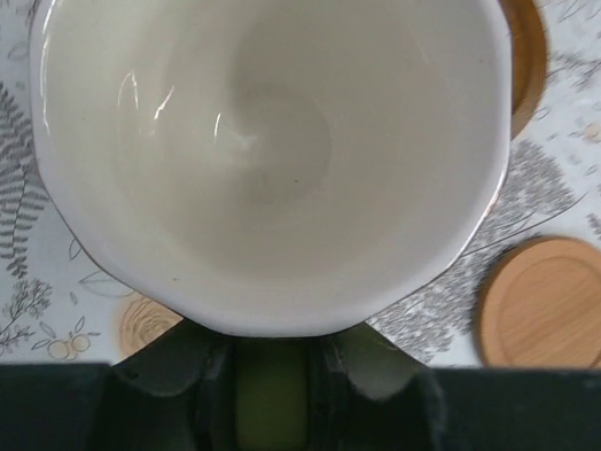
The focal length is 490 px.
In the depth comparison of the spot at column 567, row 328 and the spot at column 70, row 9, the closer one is the spot at column 70, row 9.
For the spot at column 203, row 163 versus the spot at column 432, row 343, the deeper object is the spot at column 432, row 343.
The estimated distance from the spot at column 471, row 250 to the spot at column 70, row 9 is 229 millimeters.
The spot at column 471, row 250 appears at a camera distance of 263 millimeters.
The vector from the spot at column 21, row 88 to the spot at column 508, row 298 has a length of 261 millimeters.
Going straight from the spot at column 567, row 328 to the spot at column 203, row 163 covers 239 millimeters.
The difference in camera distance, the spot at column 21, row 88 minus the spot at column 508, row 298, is -41 millimeters.
